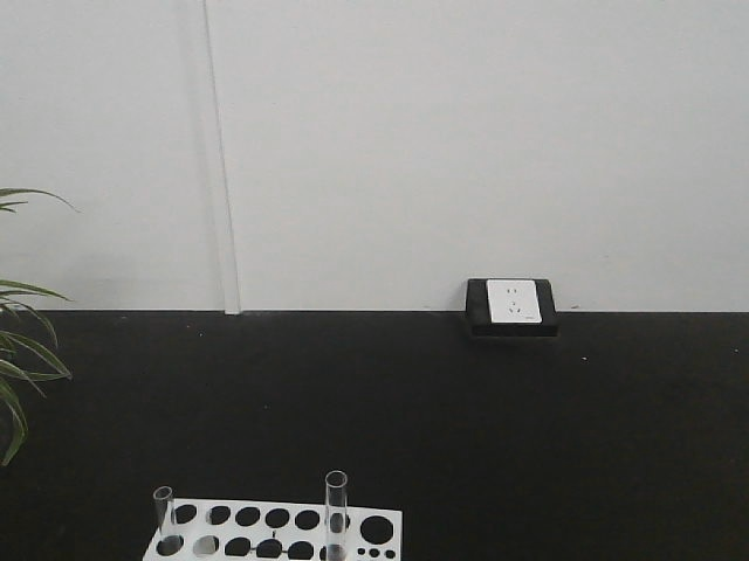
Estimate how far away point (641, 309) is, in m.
1.076
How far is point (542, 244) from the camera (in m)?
1.020
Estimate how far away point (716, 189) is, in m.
0.978
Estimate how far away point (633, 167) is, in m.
0.970
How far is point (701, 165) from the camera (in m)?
0.959
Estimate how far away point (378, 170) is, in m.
0.968
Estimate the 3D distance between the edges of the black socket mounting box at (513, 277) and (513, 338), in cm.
11.2
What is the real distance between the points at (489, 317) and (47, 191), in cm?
78.9
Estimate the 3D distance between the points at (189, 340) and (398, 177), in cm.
45.7
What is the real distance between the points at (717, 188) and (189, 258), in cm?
92.6
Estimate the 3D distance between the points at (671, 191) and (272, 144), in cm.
67.8
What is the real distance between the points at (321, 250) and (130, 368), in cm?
37.2
